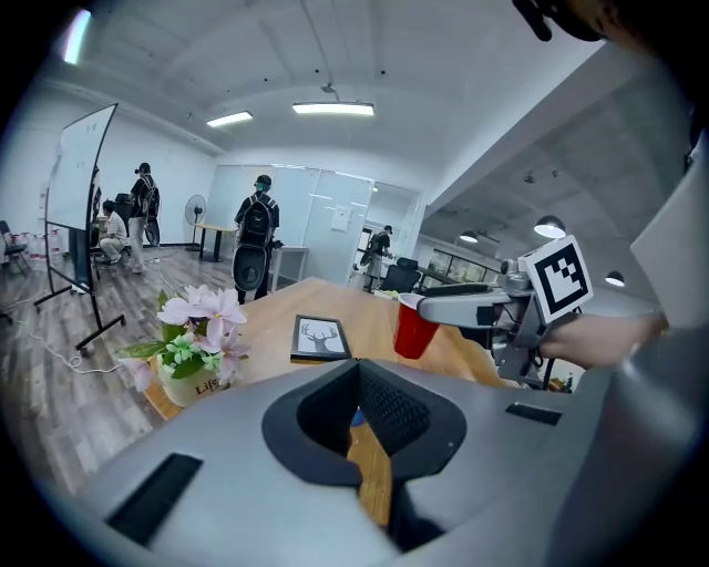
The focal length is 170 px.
The red cup at (x=417, y=329) lies at roughly 0.21 m from the camera.
The distance between the lens and point (x=250, y=166) is 3.36 m.
The distance between the camera and point (x=340, y=187) comes out to 3.22 m.
The direct distance between the red cup at (x=417, y=329) and point (x=250, y=166) works out to 5.10 m.
Point (x=302, y=336) has a depth from the camera of 0.45 m.
The camera sees point (x=217, y=250) at a depth of 3.40 m.
Straight-line distance, point (x=217, y=250) to point (x=302, y=336): 4.46 m.
Point (x=340, y=187) and point (x=327, y=325) are 3.39 m apart.
